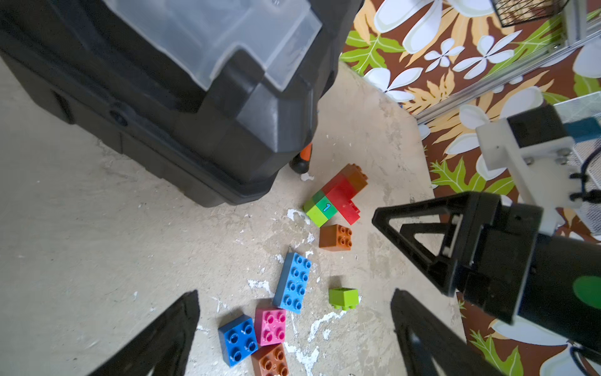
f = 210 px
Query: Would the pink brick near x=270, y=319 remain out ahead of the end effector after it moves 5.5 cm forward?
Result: Yep.
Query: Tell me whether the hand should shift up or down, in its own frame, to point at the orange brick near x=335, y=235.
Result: Shift down.
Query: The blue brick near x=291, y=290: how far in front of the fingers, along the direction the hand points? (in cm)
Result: That'd be 11.6 cm.
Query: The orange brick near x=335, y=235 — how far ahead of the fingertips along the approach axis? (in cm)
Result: 18.9 cm or so.
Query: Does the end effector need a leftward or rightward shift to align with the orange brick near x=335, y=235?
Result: Going by the photo, right.
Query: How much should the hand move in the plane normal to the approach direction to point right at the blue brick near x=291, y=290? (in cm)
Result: Go 0.9 cm to the left and 14.0 cm down.
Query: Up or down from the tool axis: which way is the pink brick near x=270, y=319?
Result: In the gripper frame, pointing straight at the pink brick near x=270, y=319 requires the gripper to move down.
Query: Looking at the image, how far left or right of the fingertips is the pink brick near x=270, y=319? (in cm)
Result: Probably 3.2 cm to the left.
